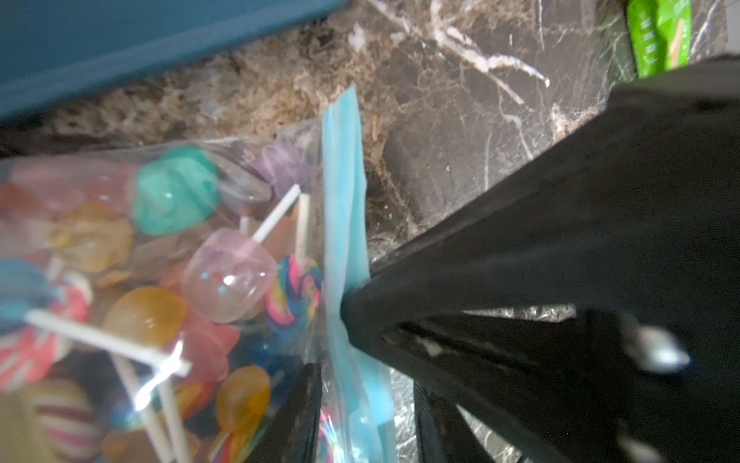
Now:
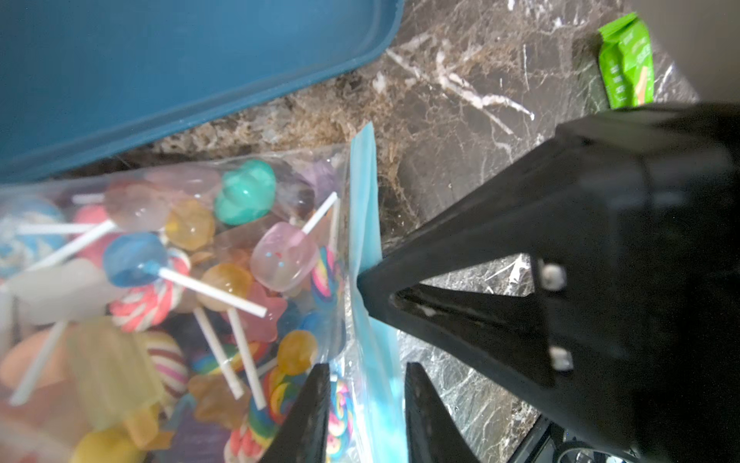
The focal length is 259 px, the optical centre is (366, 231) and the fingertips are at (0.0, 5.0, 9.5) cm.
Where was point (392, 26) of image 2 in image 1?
out of view
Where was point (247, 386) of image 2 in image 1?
[173, 450]
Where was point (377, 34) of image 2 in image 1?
out of view
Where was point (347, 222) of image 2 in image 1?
[320, 218]
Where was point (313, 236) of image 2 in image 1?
[268, 246]
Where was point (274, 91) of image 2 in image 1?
[202, 43]
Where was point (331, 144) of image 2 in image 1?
[295, 118]
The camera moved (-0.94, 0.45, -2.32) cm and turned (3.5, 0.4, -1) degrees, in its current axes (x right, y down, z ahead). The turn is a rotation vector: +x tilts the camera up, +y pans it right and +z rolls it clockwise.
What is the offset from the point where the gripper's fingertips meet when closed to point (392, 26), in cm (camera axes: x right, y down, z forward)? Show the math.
Same point in image 1: out of view, so can't triangulate
Depth by eye ≈ 11.2 cm
Right of the camera ≈ 1.2 cm
Down from the camera ≈ -8.3 cm
From the fingertips = (right, down, depth) − fingertips = (1.2, -8.3, 11.2) − (0.0, 5.0, 9.5) = (1.2, -13.3, 1.7) cm
Between the fingers? no
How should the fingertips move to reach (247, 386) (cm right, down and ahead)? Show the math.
Same point in image 1: (173, 450)
Lens distortion: small
With the camera's turn undone = (173, 450) rotated by (-3.5, -0.4, 1) degrees = (155, 476)
Parallax in x = 155 − 247 = -92 px
Pixels from centre = 155 − 366 = -211 px
Depth = (focal length × move right − pixels from centre × move ahead) / parallax = (259 × (-0.94) − (-211) × (-2.32)) / (-92) = (-243.46 − 489.52) / (-92) = -732.98 / (-92) = 8.0 cm
Right of the camera ≈ -3.7 cm
Down from the camera ≈ 4.5 cm
From the fingertips = (right, down, depth) − fingertips = (-3.7, 4.5, 8.0) − (0.0, 5.0, 9.5) = (-3.7, -0.5, -1.5) cm
Between the fingers? maybe
